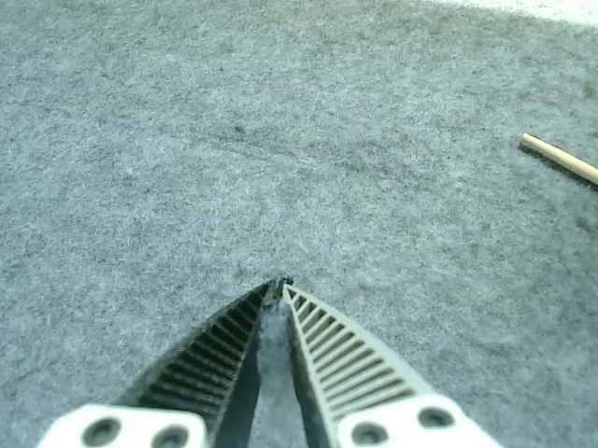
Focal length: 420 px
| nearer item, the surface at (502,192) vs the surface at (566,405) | the surface at (566,405) |
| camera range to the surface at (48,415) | 164 mm |
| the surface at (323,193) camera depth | 197 mm |
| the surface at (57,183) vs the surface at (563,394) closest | the surface at (563,394) |
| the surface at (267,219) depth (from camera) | 194 mm |
